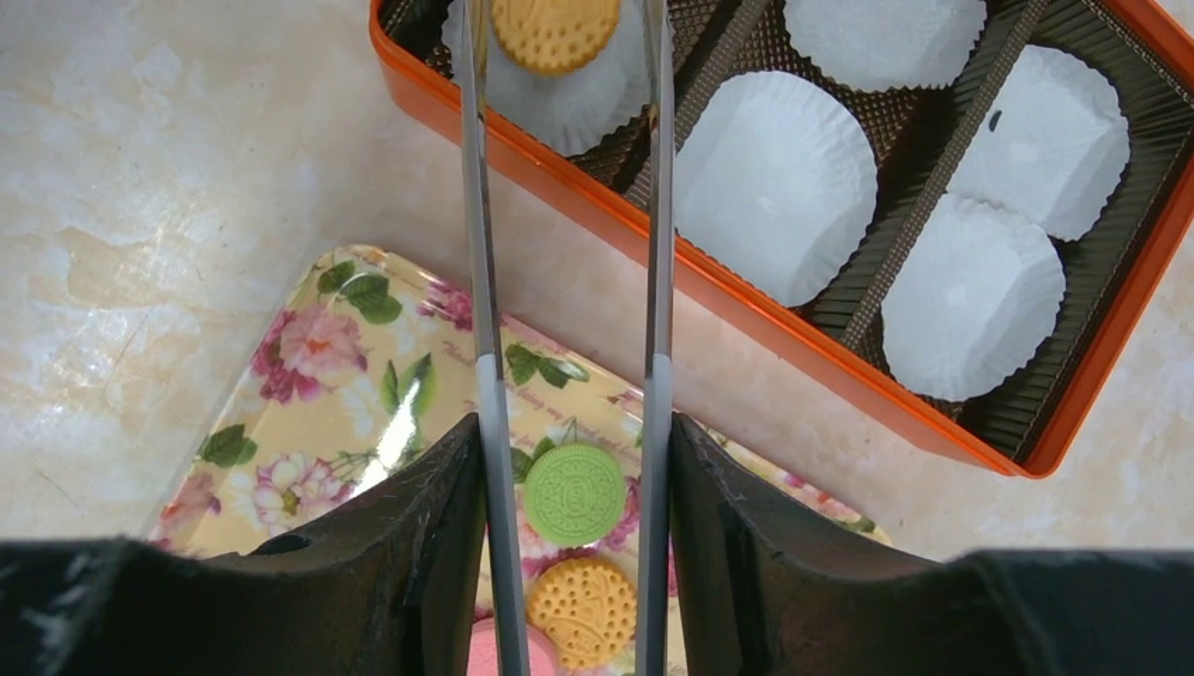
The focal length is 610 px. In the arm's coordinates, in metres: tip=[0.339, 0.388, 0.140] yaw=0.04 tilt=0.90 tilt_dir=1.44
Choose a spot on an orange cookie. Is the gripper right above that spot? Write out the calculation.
Orange cookie: pixel (582, 606)
Spot straight below the gripper: (529, 392)
Offset right in the picture ≈ 0.021 m
Offset up in the picture ≈ -0.090 m
Picture right, in the arm's axes = (cos(yaw), sin(yaw)) = (cos(0.04), sin(0.04)) = (0.999, 0.040)
Picture up, in the arm's axes = (-sin(yaw), cos(yaw)) = (-0.040, 0.999)
Move = offset right × picture right + offset up × picture up = 0.021 × (0.999, 0.040) + (-0.090) × (-0.040, 0.999) = (0.025, -0.089) m
Target = tip + move = (0.339, 0.388) + (0.025, -0.089) = (0.364, 0.299) m
Length of the move = √(0.025² + (-0.089)²) = 0.092 m
Lined up (within 0.02 m)? 0.092 ≥ 0.02, so no
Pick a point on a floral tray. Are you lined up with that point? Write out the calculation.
Floral tray: pixel (366, 341)
Spot straight below the gripper: (529, 392)
Offset right in the picture ≈ -0.066 m
Offset up in the picture ≈ 0.021 m
Picture right, in the arm's axes = (cos(yaw), sin(yaw)) = (cos(0.04), sin(0.04)) = (0.999, 0.040)
Picture up, in the arm's axes = (-sin(yaw), cos(yaw)) = (-0.040, 0.999)
Move = offset right × picture right + offset up × picture up = -0.066 × (0.999, 0.040) + 0.021 × (-0.040, 0.999) = (-0.067, 0.018) m
Target = tip + move = (0.339, 0.388) + (-0.067, 0.018) = (0.272, 0.406) m
Length of the move = √((-0.067)² + 0.018²) = 0.069 m
Lined up (within 0.02 m)? 0.069 ≥ 0.02, so no
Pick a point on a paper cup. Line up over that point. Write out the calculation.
Paper cup: pixel (777, 183)
Spot straight below the gripper: (529, 392)
Offset right in the picture ≈ 0.110 m
Offset up in the picture ≈ 0.094 m
Picture right, in the arm's axes = (cos(yaw), sin(yaw)) = (cos(0.04), sin(0.04)) = (0.999, 0.040)
Picture up, in the arm's axes = (-sin(yaw), cos(yaw)) = (-0.040, 0.999)
Move = offset right × picture right + offset up × picture up = 0.110 × (0.999, 0.040) + 0.094 × (-0.040, 0.999) = (0.106, 0.098) m
Target = tip + move = (0.339, 0.388) + (0.106, 0.098) = (0.445, 0.486) m
Length of the move = √(0.106² + 0.098²) = 0.144 m
Lined up before moving (within 0.02 m)? 0.144 ≥ 0.02, so no
